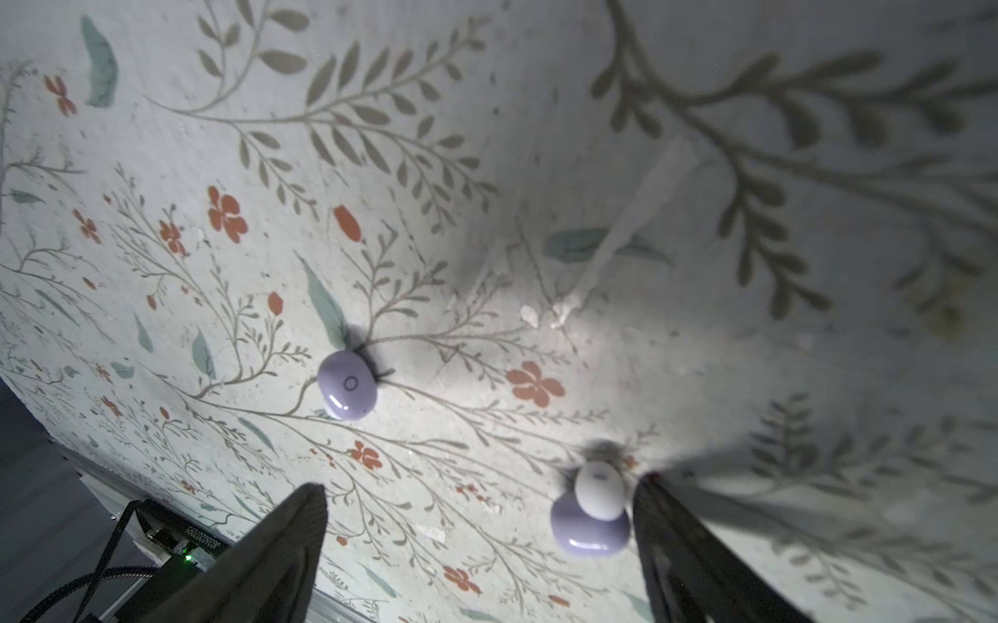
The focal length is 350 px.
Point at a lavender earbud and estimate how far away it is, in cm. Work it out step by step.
Position in the image: (344, 377)
Endpoints: (336, 352), (358, 419)
Span in pixels = √((358 - 336)² + (419 - 352)²) = 71 px
Physical span ≈ 2.1 cm
Distance from the camera = focal length · physical span / span in pixels = 350 · 2.1 / 71 = 10.4 cm
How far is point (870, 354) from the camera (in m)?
0.060
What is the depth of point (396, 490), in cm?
14.7
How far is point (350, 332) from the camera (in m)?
0.112
